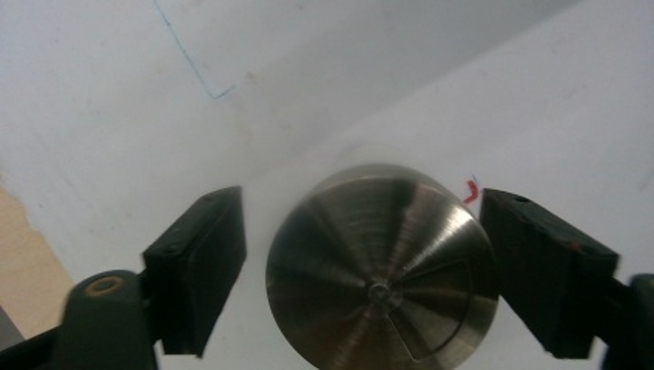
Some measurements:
1. Which one is farther, camera-wise: the spot at pixel (448, 353) or the spot at pixel (82, 193)?
the spot at pixel (82, 193)
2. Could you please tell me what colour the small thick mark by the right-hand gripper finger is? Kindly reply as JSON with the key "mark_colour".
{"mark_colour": "red"}
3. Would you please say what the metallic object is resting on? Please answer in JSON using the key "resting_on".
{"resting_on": "a white surface"}
4. So how far away from us is the spot @ (381, 270) in this picture? Roughly is fine.
roughly 10 centimeters
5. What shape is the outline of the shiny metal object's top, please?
Round, like a circle
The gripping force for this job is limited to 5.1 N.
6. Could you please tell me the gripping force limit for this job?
The gripping force limit is 5.1 N.
